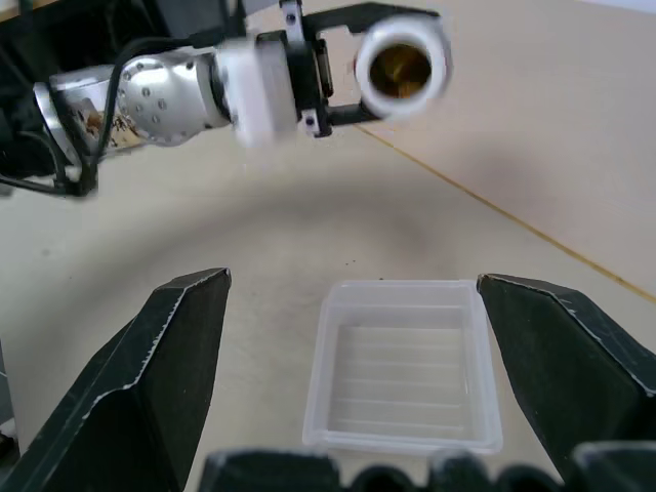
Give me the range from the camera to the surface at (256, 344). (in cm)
30.2 cm.
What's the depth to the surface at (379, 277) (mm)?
326 mm.
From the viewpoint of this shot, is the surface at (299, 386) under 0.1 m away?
No.
